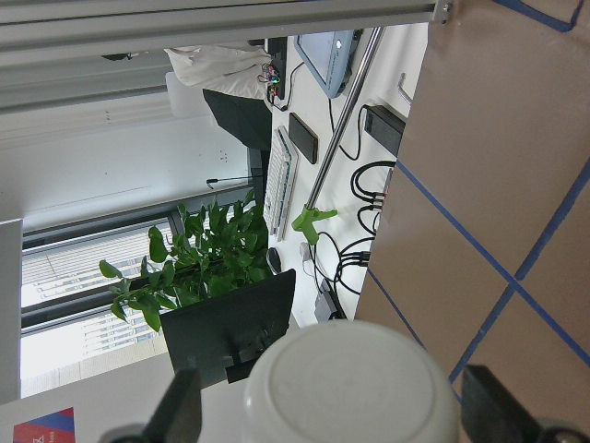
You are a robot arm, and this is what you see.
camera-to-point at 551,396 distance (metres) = 0.46
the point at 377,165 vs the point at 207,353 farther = point at 207,353
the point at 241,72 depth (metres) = 1.46
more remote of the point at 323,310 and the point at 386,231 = point at 323,310
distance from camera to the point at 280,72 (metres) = 1.12
